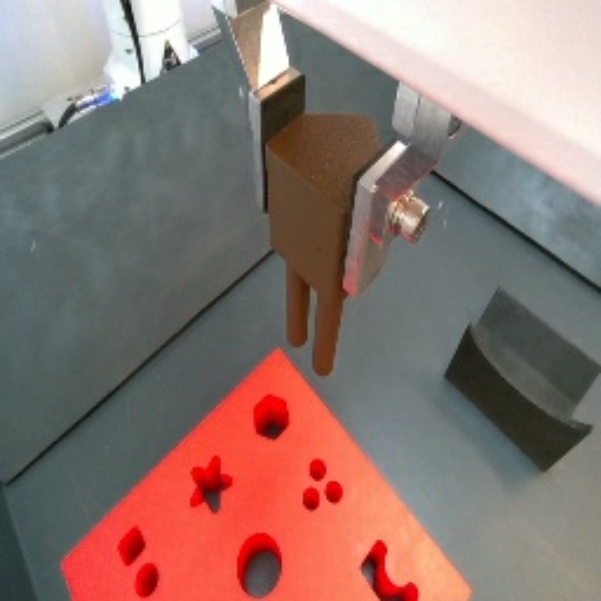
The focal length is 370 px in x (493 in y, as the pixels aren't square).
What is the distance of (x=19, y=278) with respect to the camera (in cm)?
36.2

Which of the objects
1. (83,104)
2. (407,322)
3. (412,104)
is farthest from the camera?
(83,104)

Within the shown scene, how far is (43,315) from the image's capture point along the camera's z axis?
1.223 feet

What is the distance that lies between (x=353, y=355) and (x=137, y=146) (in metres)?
0.308

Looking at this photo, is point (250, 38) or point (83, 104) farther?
point (83, 104)

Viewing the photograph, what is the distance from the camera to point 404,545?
0.294 metres

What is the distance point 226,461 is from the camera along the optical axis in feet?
1.074

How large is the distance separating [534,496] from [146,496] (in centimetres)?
36.7

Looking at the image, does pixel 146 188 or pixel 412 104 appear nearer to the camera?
pixel 412 104

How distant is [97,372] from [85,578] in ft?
0.544

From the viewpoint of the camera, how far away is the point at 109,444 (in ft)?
1.263

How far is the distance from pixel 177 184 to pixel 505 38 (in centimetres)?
42.2

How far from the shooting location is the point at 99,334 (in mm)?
400

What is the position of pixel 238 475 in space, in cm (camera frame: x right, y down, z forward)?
(-4.8, 11.3, 32.1)

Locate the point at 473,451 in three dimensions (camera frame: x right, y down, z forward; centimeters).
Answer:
(18.8, 11.7, 38.2)

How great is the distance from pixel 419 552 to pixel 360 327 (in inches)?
8.24

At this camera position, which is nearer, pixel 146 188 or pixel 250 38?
pixel 250 38

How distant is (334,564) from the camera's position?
28.8 cm

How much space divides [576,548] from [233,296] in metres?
0.408

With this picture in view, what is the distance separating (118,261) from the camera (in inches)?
16.07

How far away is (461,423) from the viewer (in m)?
0.396

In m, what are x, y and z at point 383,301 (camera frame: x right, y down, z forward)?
(0.117, -0.001, 0.476)

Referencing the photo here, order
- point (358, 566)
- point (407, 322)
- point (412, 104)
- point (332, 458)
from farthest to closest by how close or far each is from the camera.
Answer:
point (407, 322), point (332, 458), point (358, 566), point (412, 104)
